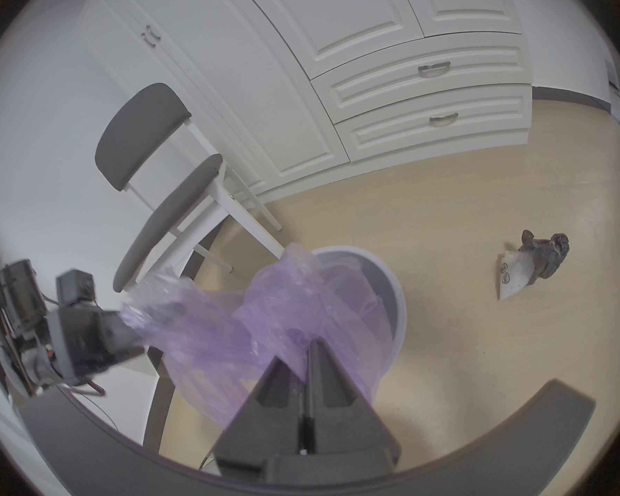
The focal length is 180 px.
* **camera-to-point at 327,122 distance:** 596 millimetres.
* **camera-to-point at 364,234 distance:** 586 millimetres.
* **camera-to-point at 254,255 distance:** 829 millimetres.
